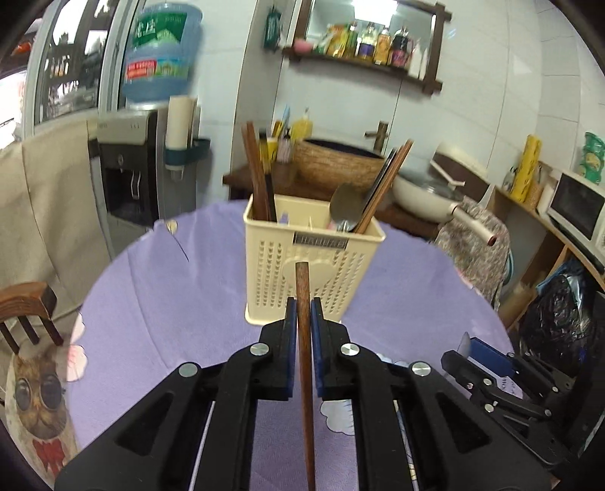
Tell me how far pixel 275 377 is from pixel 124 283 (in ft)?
1.167

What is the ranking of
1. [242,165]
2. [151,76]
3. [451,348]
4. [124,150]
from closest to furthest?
[451,348], [151,76], [124,150], [242,165]

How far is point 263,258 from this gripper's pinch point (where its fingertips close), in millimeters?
113

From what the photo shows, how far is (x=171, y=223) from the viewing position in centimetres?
44.8

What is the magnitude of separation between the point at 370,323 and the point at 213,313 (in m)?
0.229

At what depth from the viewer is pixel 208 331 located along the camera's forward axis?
269 mm

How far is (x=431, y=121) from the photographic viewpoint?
0.909m

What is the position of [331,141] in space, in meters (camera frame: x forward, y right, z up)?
(1.006, 0.137, 0.480)

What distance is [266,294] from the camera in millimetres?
267

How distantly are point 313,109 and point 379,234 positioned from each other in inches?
40.28

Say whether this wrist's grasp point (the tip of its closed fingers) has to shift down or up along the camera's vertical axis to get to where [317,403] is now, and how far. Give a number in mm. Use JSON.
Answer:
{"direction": "down", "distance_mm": 142}

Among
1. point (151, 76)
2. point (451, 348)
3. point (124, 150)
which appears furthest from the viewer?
point (124, 150)

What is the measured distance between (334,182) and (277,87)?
665mm

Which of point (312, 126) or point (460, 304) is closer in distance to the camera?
point (460, 304)

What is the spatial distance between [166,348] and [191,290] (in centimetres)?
10.6

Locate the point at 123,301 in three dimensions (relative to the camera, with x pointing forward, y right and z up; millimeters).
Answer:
(263, -266, -85)

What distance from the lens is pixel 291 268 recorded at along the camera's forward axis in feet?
0.794

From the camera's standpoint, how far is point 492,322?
0.338m

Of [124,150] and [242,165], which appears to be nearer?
[124,150]

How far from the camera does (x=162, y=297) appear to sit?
292mm

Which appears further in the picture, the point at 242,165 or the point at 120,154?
the point at 242,165

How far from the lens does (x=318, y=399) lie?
0.219 m

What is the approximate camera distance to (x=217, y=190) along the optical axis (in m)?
0.898

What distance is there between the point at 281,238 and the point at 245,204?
36.9cm

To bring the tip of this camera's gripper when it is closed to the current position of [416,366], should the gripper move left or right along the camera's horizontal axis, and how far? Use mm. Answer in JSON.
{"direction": "right", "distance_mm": 38}

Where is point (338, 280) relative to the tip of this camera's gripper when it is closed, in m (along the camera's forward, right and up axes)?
(0.126, 0.041, -0.005)

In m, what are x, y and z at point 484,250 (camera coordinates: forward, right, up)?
(0.703, 0.711, -0.025)
